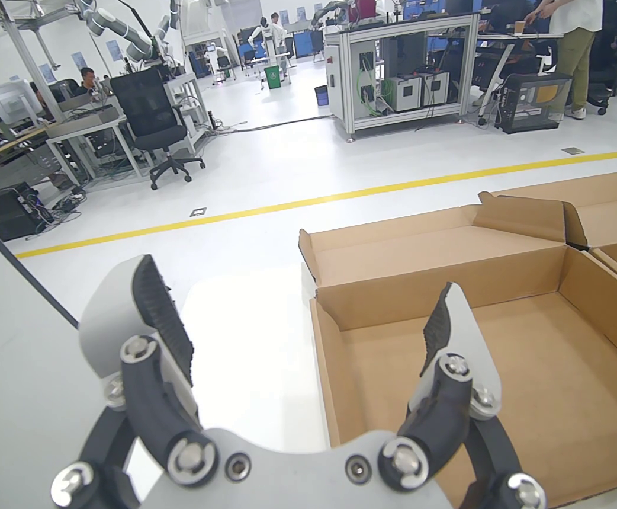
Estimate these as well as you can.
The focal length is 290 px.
distance camera to the surface at (170, 184) (metres) = 3.01
depth at the surface at (181, 143) (metres) = 3.31
the surface at (142, 189) z-depth (metres) = 3.04
camera range to the surface at (280, 133) (metres) = 3.70
range to the surface at (177, 103) (metres) = 3.13
the surface at (505, 413) range from camera (metres) = 0.26
the surface at (562, 147) distance from lens (metres) = 2.33
